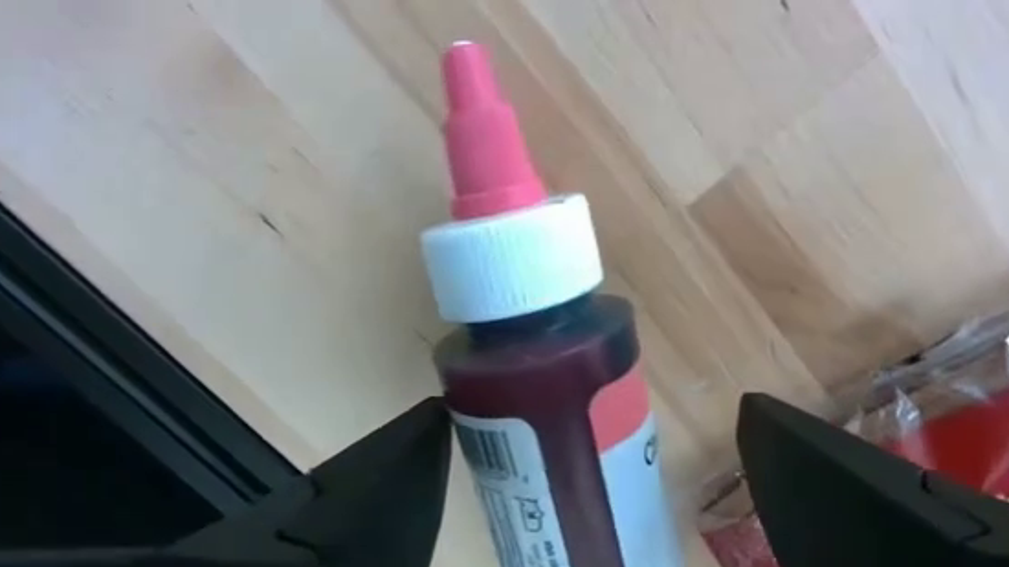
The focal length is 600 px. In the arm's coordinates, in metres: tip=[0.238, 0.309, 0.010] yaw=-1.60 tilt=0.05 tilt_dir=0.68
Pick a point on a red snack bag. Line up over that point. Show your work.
Red snack bag: pixel (997, 422)
Spot straight below the gripper: (612, 431)
Offset right in the image ~ 0.074 m
Offset up in the image ~ 0.000 m
Image right, in the arm's axes = (cos(yaw), sin(yaw)) = (cos(-1.60), sin(-1.60)) = (-0.029, -1.000)
Image up, in the arm's axes = (-sin(yaw), cos(yaw)) = (1.000, -0.029)
Move = offset right * image right + offset up * image up = 0.074 * (-0.029, -1.000) + 0.000 * (1.000, -0.029) = (-0.002, -0.074) m
Target = tip + move = (0.238, 0.309) + (-0.002, -0.074) = (0.236, 0.235) m
Length of the move = sqrt((-0.002)**2 + (-0.074)**2) = 0.074 m
Lined up to begin with (within 0.02 m)? 0.074 >= 0.02, so no
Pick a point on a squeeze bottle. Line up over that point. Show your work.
Squeeze bottle: pixel (547, 457)
Spot straight below the gripper: (612, 431)
Offset right in the image ~ -0.011 m
Offset up in the image ~ 0.008 m, ignoring height (the point only appears below the landing spot because of the viewpoint)
Image right, in the arm's axes = (cos(yaw), sin(yaw)) = (cos(-1.60), sin(-1.60)) = (-0.029, -1.000)
Image up, in the arm's axes = (-sin(yaw), cos(yaw)) = (1.000, -0.029)
Move = offset right * image right + offset up * image up = -0.011 * (-0.029, -1.000) + 0.008 * (1.000, -0.029) = (0.008, 0.011) m
Target = tip + move = (0.238, 0.309) + (0.008, 0.011) = (0.246, 0.320) m
Length of the move = sqrt(0.008**2 + 0.011**2) = 0.014 m
Lined up to begin with (within 0.02 m)? 0.014 < 0.02, so yes
